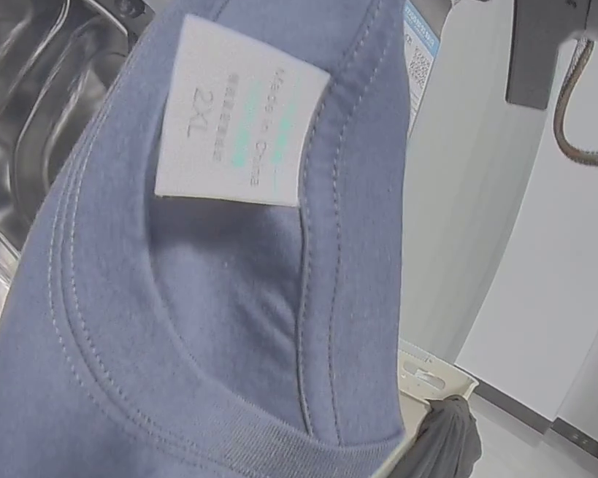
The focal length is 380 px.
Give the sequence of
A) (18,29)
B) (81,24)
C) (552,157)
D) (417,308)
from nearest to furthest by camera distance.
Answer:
(18,29) < (81,24) < (417,308) < (552,157)

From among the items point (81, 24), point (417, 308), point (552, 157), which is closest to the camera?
point (81, 24)

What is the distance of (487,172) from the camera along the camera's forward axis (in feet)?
5.764

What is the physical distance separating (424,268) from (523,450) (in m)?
0.980

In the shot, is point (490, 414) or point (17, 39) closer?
point (17, 39)

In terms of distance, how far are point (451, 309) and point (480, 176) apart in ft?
2.271

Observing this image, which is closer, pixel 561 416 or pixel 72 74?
pixel 72 74

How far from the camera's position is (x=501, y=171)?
186.2 cm

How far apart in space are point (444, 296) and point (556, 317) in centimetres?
75.3

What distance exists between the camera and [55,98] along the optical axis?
1.280 feet

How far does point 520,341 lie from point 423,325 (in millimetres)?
726

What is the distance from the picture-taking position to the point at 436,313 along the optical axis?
1852mm

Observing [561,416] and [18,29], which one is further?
[561,416]

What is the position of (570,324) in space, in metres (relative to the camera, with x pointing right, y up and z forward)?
(1.536, -0.383, 1.904)

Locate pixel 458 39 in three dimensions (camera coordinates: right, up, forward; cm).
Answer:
(58.7, 74.6, 134.6)

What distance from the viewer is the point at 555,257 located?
2.011 meters

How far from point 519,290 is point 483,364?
48.0 centimetres

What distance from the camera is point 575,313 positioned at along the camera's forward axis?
190.0 centimetres

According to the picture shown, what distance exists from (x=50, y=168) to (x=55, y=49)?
0.473 ft

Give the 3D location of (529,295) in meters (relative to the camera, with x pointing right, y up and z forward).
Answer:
(1.330, -0.260, 2.049)

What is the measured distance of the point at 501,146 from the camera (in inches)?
70.47

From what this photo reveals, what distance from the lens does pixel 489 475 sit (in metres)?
1.116

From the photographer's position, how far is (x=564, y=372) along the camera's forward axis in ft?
6.129
